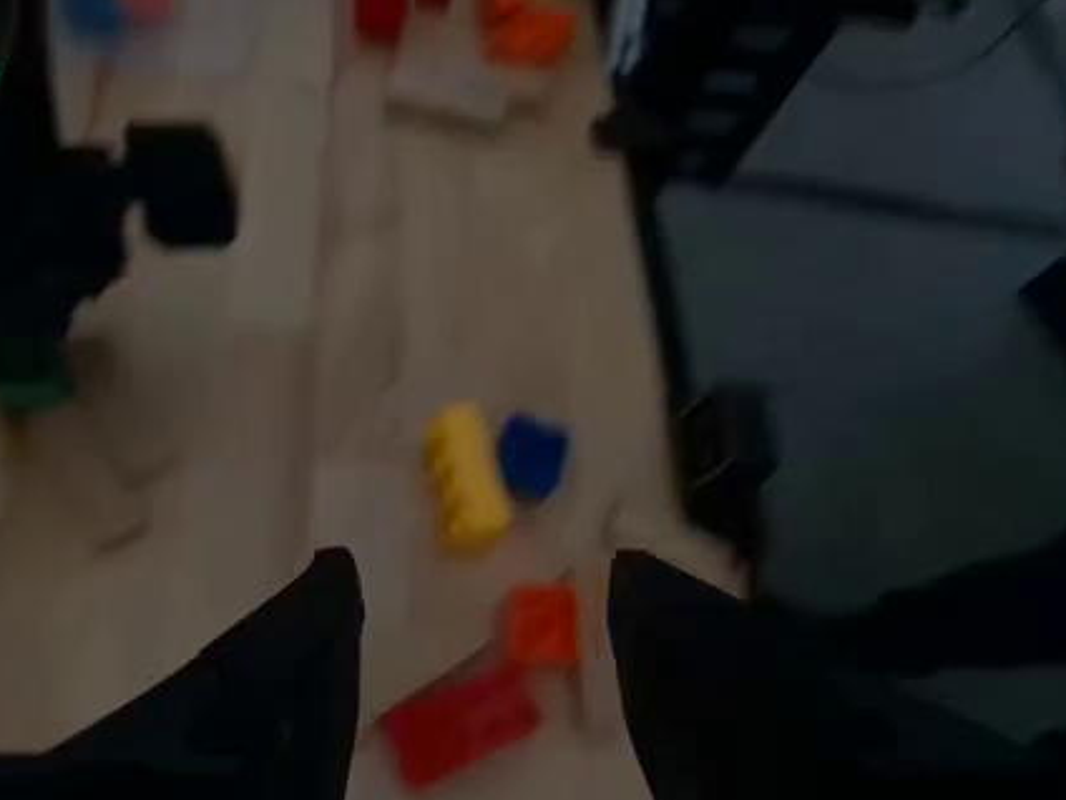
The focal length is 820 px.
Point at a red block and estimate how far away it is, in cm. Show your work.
Location: (468, 715)
Opposite edges: (399, 753), (527, 688)
Span in pixels = sqrt((527 - 399)^2 + (753 - 688)^2) = 144 px
Physical span: about 6.1 cm
Distance = focal length * physical span / span in pixels = 820 * 6.1 / 144 = 34.7 cm
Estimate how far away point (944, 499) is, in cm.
154.7
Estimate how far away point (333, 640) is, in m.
0.08
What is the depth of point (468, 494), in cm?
37.5
